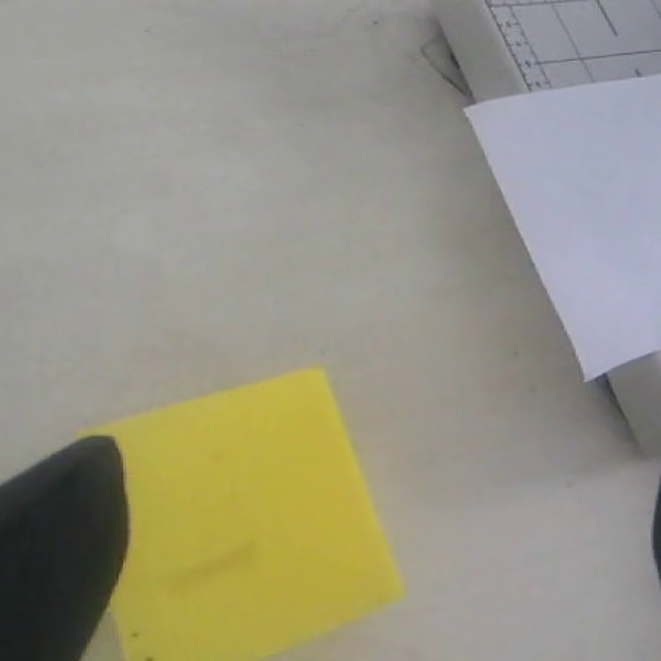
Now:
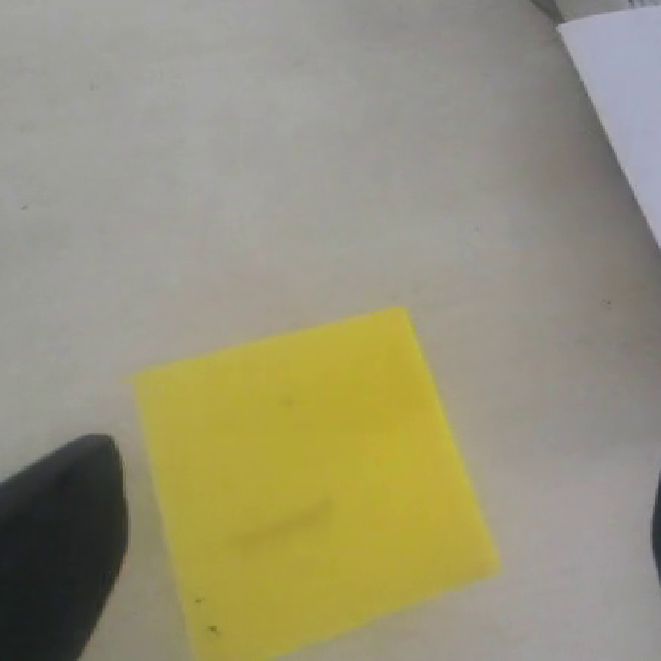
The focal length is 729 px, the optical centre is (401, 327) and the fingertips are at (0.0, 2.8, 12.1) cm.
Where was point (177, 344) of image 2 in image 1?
[115, 402]
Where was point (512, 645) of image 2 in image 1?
out of view
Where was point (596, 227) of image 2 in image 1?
[502, 284]
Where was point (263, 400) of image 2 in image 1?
[194, 455]
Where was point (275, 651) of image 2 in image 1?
out of view
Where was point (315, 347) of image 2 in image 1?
[239, 406]
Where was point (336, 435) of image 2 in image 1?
[259, 484]
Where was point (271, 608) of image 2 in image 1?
[200, 639]
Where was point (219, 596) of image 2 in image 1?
[154, 630]
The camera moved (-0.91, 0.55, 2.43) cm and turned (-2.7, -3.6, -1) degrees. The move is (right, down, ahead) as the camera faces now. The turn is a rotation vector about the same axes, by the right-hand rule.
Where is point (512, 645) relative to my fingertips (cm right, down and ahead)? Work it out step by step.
Same point in image 1: out of view, so can't triangulate
Depth ≈ 19.6 cm
Right of the camera ≈ 3.0 cm
Down from the camera ≈ 8.4 cm
From the fingertips = (right, down, depth) - fingertips = (3.0, 8.4, 19.6) - (0.0, 2.8, 12.1) = (3.0, 5.6, 7.5) cm
Is that point where the fingertips would close? no
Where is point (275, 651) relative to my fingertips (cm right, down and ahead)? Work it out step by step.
Same point in image 1: out of view, so can't triangulate
Depth ≈ 13.2 cm
Right of the camera = (x - centre x) · depth / focal length = (275 - 401) · 13.2 / 729 = -2.3 cm
Down from the camera = (y - centre y) · depth / focal length = (651 - 327) · 13.2 / 729 = 5.9 cm
From the fingertips = (right, down, depth) - fingertips = (-2.3, 5.9, 13.2) - (0.0, 2.8, 12.1) = (-2.3, 3.1, 1.1) cm
Is that point where the fingertips would close? no
